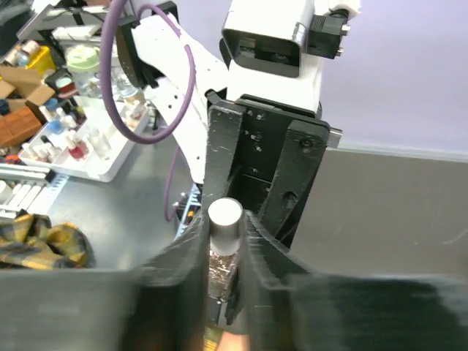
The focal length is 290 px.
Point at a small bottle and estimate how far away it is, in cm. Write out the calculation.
Pixel: (99, 142)
Endpoints: (90, 127), (108, 158)
Span in pixels = √((108 - 90)² + (158 - 127)²) = 36 px
Physical span ≈ 9.4 cm
Depth = focal length · physical span / span in pixels = 290 · 9.4 / 36 = 75.7 cm
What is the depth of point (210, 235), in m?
0.12
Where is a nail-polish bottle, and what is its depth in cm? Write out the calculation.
Pixel: (75, 151)
Endpoints: (64, 139), (82, 158)
Span in pixels = √((82 - 64)² + (158 - 139)²) = 26 px
Physical span ≈ 6.5 cm
Depth = focal length · physical span / span in pixels = 290 · 6.5 / 26 = 72.5 cm
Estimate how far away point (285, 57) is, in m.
0.15
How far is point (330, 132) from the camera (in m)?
0.17
